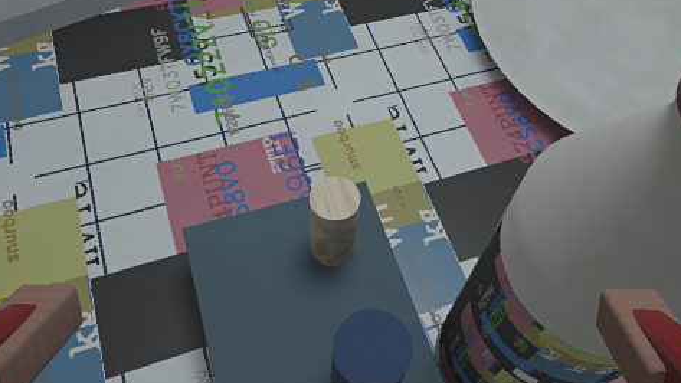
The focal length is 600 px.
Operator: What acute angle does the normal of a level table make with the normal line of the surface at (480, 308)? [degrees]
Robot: 90
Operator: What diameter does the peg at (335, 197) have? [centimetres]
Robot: 2.1
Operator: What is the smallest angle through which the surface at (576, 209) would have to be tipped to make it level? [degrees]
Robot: 64
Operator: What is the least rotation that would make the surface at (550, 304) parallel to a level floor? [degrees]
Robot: 90
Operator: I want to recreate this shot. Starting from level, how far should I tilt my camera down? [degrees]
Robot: 60
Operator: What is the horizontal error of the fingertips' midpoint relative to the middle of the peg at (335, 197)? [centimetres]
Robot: 8.5
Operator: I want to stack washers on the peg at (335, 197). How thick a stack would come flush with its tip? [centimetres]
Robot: 4.8
